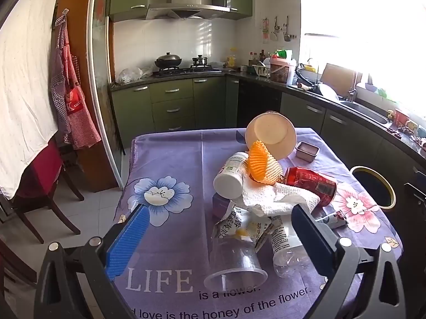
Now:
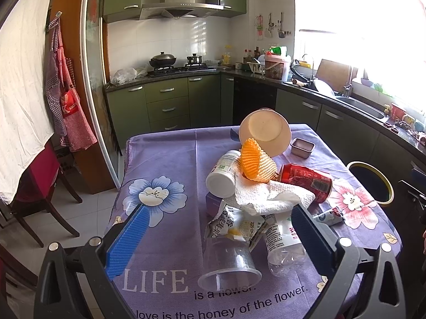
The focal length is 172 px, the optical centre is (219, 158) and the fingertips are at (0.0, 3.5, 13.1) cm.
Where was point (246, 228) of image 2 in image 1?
[253, 229]
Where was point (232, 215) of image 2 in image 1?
[240, 216]
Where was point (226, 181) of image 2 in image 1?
[234, 182]
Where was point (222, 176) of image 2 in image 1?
[230, 177]
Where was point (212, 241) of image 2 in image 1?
[218, 241]
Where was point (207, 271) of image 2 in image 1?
[213, 271]
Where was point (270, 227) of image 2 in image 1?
[276, 229]
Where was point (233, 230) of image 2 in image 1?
[240, 230]
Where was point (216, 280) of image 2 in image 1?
[221, 280]
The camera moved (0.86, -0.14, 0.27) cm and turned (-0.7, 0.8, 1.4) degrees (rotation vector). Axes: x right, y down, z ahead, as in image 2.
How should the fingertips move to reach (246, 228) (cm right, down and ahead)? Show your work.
Match in image 1: (253, 229)
Lens distortion: small
With the camera's turn undone = (253, 229) rotated by (0.7, -0.8, -1.4) degrees = (252, 226)
Parallax in x = 252 − 246 = 6 px, too small to triangulate
Depth by eye ≈ 20.1 cm
Right of the camera ≈ 3.4 cm
Down from the camera ≈ 8.8 cm
From the fingertips = (right, down, depth) − fingertips = (3.4, 8.8, 20.1) − (0.0, 3.5, 13.1) = (3.4, 5.3, 7.0) cm
Between the fingers? no
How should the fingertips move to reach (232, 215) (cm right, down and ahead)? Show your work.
Match in image 1: (240, 216)
Lens distortion: small
With the camera's turn undone = (240, 216) rotated by (0.7, -0.8, -1.4) degrees = (239, 213)
Parallax in x = 239 − 232 = 7 px, too small to triangulate
Depth by eye ≈ 20.6 cm
Right of the camera ≈ 1.6 cm
Down from the camera ≈ 7.1 cm
From the fingertips = (right, down, depth) − fingertips = (1.6, 7.1, 20.6) − (0.0, 3.5, 13.1) = (1.6, 3.6, 7.5) cm
Between the fingers? no
